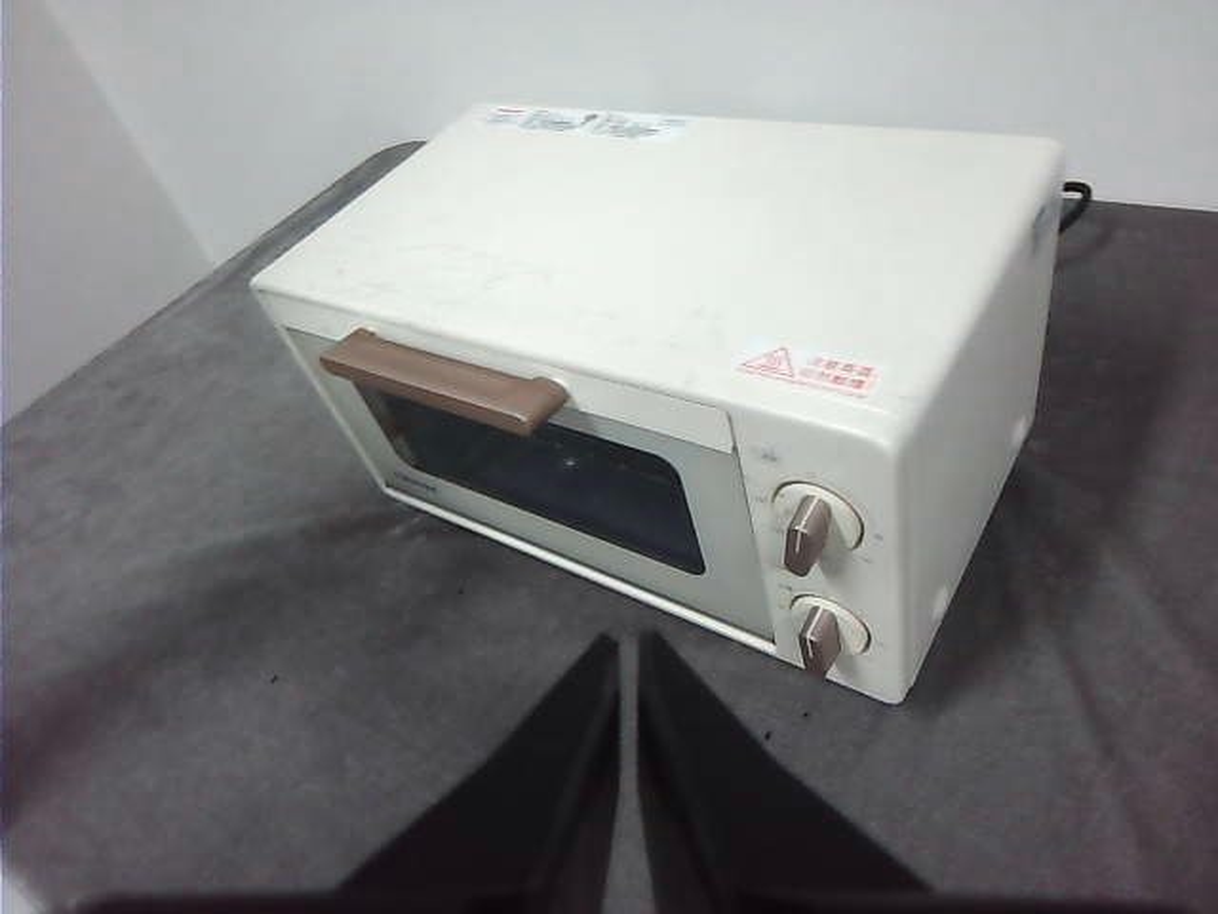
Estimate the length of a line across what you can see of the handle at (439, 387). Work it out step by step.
True span ~ 2.4 cm
Endpoints: (435, 406), (448, 358)
Apparent span = sqrt((448 - 435)**2 + (406 - 358)**2) = 50 px
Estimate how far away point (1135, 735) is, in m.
0.40
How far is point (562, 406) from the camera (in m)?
0.38
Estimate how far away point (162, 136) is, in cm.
121.2
